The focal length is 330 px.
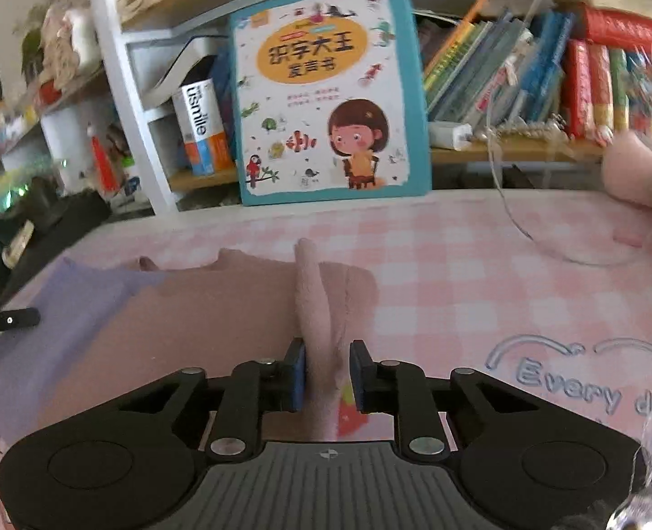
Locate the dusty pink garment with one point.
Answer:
(225, 310)

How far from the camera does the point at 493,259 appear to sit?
0.238 m

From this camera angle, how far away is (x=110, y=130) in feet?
2.119

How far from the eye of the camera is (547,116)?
13.78 inches

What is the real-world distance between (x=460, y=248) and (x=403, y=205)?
0.105 meters

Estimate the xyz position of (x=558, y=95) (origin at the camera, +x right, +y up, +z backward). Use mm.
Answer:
(315, 230, -333)

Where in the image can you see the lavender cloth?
[66,310]

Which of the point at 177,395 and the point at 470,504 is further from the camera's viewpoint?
the point at 177,395

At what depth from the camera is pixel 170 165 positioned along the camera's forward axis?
1.680 feet

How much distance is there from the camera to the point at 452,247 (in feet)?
0.867

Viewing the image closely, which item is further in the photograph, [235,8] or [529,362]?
[235,8]

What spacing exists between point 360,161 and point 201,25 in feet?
1.317

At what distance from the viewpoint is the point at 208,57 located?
423 mm

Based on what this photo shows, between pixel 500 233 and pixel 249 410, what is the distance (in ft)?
0.876

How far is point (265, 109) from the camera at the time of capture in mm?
394

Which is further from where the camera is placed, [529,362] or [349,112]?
[349,112]

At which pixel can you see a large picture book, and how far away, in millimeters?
(333, 88), 360 millimeters

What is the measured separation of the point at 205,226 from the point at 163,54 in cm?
38.5

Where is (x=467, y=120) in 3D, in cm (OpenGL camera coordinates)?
(18.2, 18.6, -37.8)

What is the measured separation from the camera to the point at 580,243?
0.746ft
